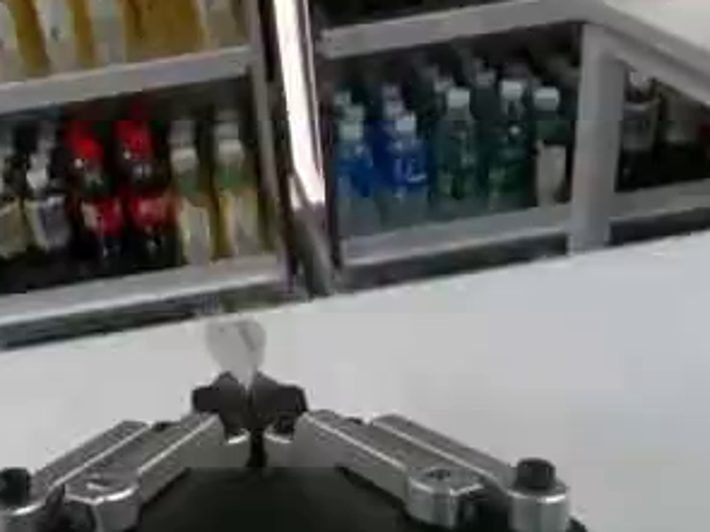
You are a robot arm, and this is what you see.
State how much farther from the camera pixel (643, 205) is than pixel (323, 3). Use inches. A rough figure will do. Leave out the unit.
7

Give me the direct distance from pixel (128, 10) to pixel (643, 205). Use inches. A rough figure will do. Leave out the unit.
32

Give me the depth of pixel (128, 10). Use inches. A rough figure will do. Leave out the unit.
41

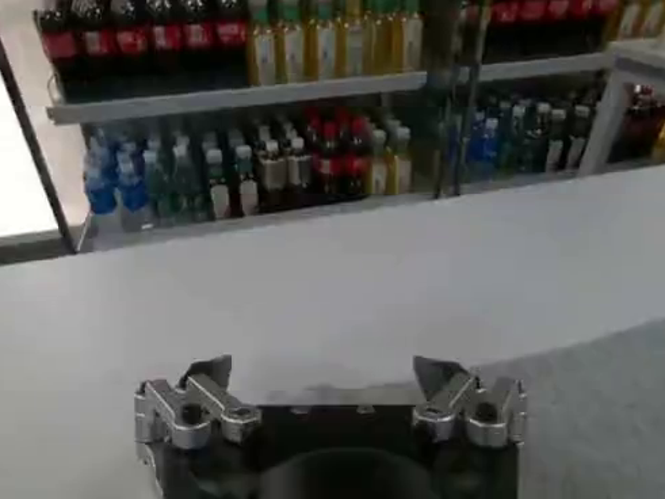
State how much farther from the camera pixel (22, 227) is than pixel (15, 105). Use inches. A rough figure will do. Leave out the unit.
33

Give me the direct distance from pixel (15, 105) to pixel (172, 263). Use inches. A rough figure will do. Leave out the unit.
29

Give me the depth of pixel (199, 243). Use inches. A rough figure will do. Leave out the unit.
14

